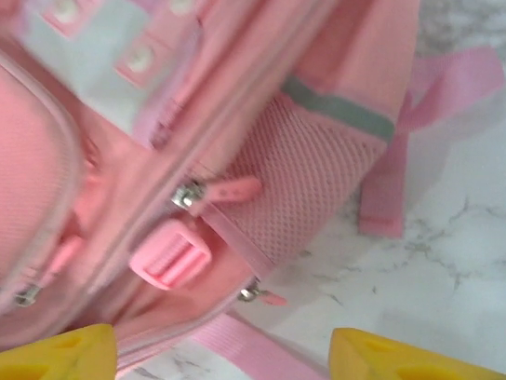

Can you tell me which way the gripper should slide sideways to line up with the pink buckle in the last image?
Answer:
Left.
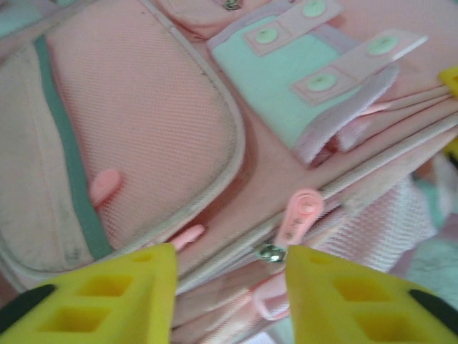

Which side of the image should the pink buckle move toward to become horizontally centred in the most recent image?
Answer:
Left.
